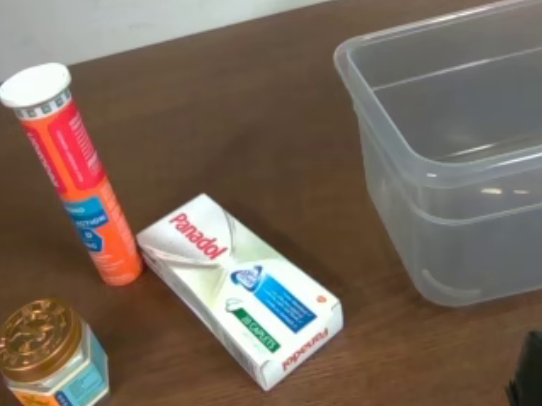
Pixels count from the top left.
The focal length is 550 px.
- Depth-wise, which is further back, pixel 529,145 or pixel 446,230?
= pixel 529,145
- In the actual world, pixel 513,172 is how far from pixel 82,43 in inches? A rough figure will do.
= 20
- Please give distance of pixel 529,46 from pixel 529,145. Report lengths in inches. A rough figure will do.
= 3
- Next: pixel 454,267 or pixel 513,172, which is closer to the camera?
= pixel 513,172
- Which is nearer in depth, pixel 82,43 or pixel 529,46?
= pixel 529,46
